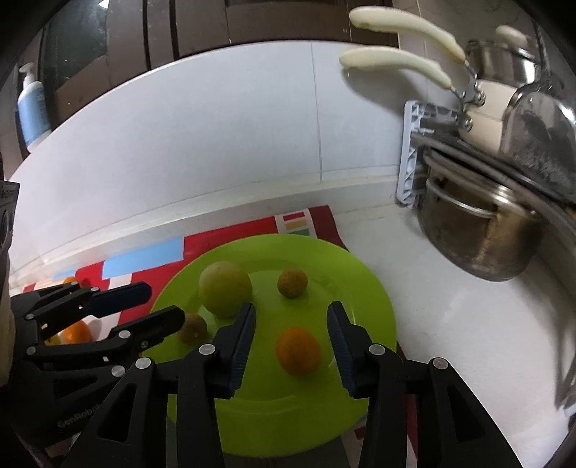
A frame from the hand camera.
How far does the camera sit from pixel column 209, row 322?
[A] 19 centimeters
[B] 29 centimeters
A
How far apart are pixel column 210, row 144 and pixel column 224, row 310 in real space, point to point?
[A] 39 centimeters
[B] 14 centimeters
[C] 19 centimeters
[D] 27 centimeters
C
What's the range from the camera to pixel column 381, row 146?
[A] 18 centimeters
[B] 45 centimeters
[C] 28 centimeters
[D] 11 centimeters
C
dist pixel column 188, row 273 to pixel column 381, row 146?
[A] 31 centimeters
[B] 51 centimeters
A
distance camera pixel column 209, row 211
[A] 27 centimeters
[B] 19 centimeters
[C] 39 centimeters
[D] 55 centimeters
A
